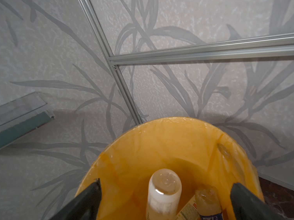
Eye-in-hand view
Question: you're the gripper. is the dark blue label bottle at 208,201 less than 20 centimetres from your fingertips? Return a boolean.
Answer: False

